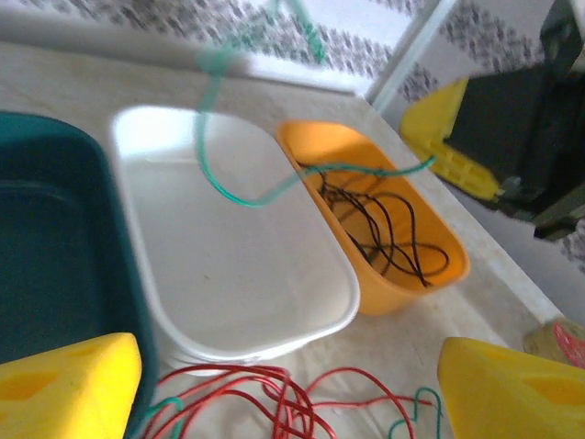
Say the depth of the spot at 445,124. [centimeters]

approx. 17.5 cm

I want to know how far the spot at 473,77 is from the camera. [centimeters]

approx. 17.5 cm

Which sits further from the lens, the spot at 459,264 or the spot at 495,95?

the spot at 459,264

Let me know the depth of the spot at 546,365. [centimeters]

approx. 7.4 cm

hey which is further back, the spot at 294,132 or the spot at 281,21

the spot at 281,21

